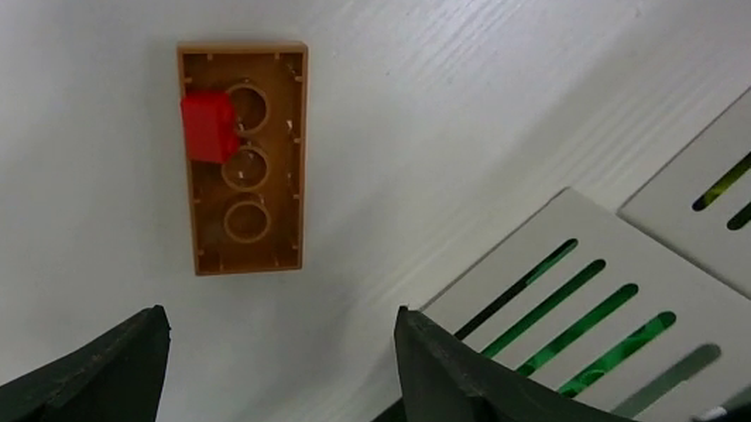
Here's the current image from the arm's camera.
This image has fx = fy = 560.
Suppose the image is cut down the middle and the two halves trade places. Would the small red brick at pixel [206, 127] then sit in the right-hand half?
yes
If you counted objects on each side of the photo's vertical midline, which side's count, left or right, would leave out the orange-brown brick at pixel [247, 181]?
right
Which side edge of the image is the small red brick at pixel [206, 127] close to, left or right?
left
